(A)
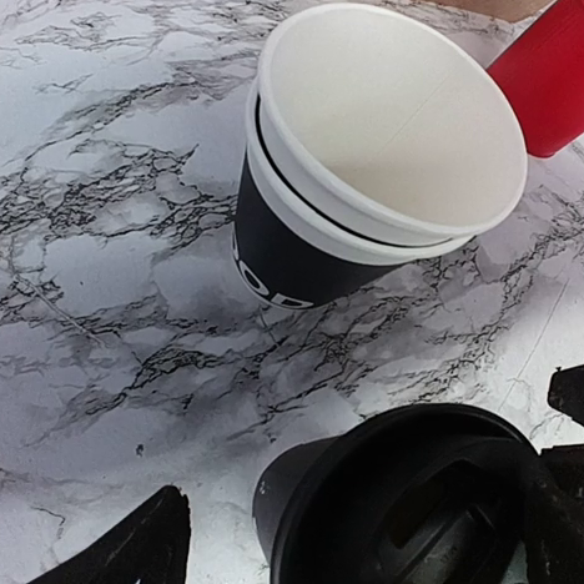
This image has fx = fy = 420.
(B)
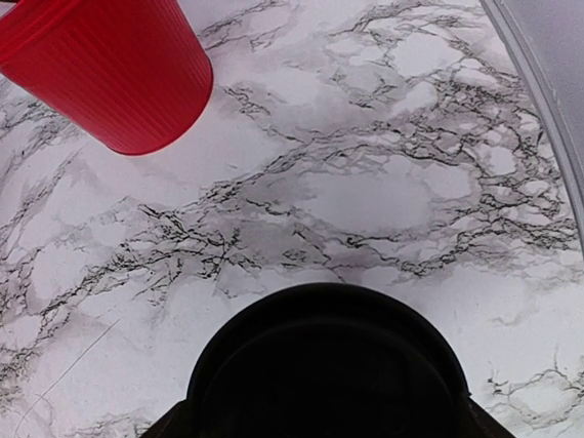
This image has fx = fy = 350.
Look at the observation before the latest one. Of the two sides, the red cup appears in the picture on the right.
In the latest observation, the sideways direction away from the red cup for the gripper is right.
